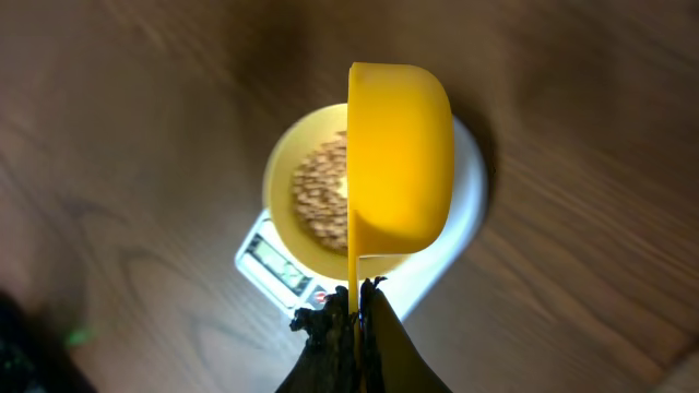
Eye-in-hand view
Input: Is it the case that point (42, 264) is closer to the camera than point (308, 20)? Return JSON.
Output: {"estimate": false}
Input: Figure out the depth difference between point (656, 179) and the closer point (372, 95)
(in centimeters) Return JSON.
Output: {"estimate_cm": 16}
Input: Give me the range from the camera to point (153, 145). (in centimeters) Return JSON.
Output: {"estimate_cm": 39}
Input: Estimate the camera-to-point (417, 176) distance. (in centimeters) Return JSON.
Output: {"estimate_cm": 9}
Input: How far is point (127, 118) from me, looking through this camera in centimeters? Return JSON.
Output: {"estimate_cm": 40}
